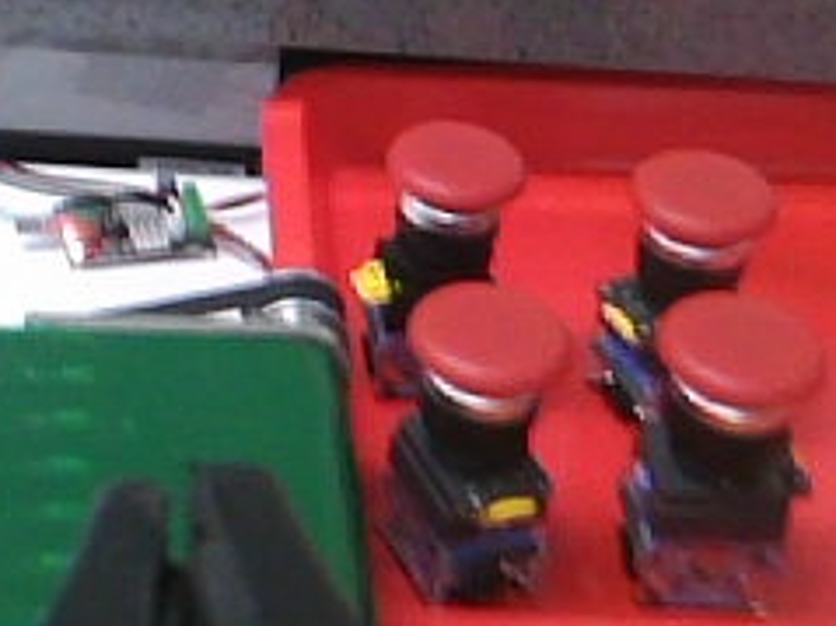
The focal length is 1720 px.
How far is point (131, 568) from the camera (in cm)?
10.0
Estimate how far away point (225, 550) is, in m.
0.102
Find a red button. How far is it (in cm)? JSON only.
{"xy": [463, 166], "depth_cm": 46.2}
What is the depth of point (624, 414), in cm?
49.4
